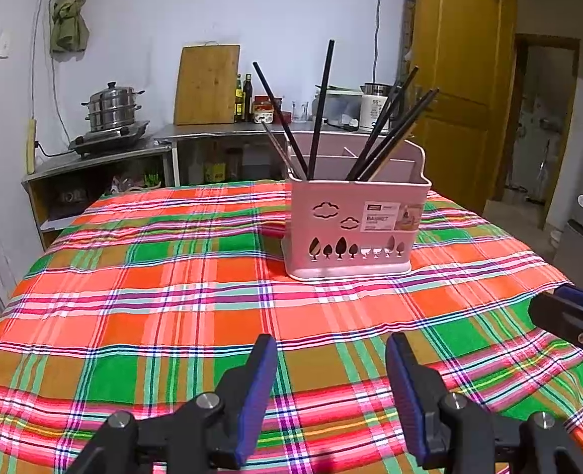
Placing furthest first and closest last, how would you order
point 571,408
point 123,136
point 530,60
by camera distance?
1. point 530,60
2. point 123,136
3. point 571,408

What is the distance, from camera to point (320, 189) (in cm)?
27.8

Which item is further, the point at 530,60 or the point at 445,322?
the point at 530,60

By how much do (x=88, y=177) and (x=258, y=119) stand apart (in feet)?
2.877

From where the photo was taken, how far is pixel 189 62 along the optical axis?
1361mm

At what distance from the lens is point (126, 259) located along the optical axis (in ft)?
1.108

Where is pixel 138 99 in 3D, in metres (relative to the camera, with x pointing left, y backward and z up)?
(0.827, -1.387, 0.735)

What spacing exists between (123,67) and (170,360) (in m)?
1.666

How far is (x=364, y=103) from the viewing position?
1316mm

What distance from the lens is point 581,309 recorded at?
94mm

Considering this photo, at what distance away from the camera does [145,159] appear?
3.896 ft

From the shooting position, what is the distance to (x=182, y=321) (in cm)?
25.5

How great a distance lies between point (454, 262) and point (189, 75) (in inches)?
60.88

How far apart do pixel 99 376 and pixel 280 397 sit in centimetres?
14.7

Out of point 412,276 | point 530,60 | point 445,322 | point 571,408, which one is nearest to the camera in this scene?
point 571,408

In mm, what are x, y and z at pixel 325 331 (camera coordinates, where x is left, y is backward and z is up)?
(-28, -252, -80)

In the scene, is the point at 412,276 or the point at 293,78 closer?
the point at 412,276

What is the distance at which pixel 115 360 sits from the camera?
0.209 m

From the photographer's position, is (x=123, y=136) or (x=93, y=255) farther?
(x=123, y=136)

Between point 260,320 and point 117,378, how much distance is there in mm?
134

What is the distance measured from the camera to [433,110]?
4.719 feet

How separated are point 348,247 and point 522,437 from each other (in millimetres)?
267

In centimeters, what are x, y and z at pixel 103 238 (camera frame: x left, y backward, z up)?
(27.3, -38.7, 0.4)
